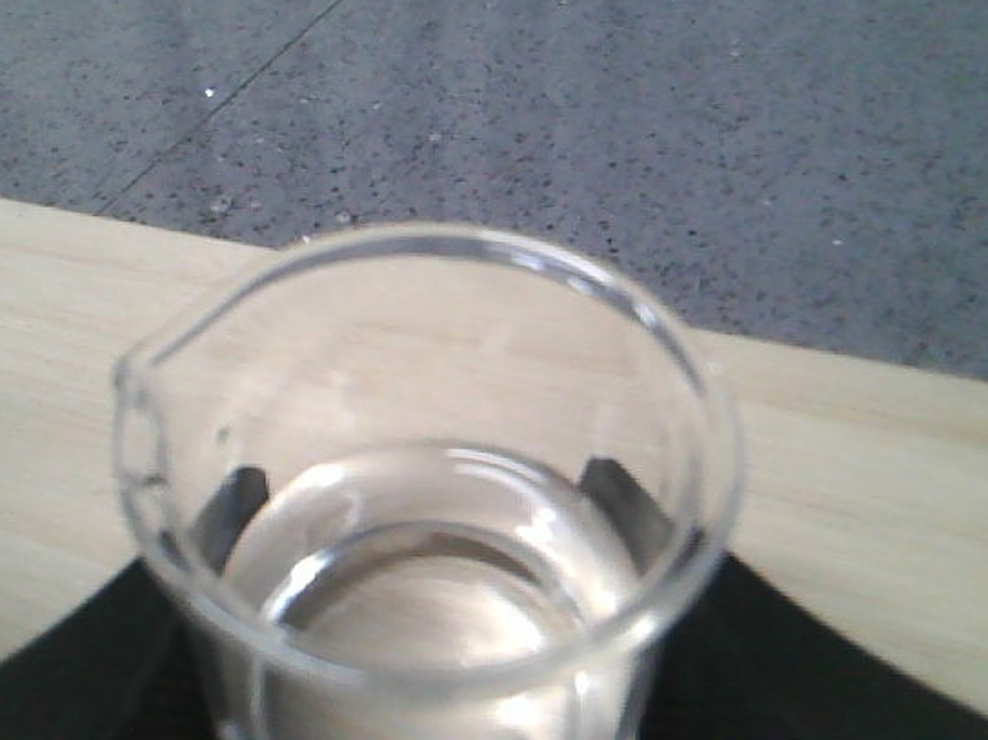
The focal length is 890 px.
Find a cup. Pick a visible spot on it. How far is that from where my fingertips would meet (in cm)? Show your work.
Where the fingertips would meet: at (435, 526), depth ≈ 11.7 cm
Cup: at (430, 462), depth ≈ 14.5 cm
Ahead = object depth - fingertip depth = 14.5 - 11.7 = 2.8 cm
Right of the fingertips ≈ -0.1 cm
Down from the fingertips ≈ -0.3 cm
Total distance = sqrt(ahead^2 + right^2 + down^2) = sqrt(2.8^2 + (-0.1)^2 + (-0.3)^2) = 2.8 cm
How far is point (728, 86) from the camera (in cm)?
28.7
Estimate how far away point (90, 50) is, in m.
0.348
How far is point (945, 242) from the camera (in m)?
0.214
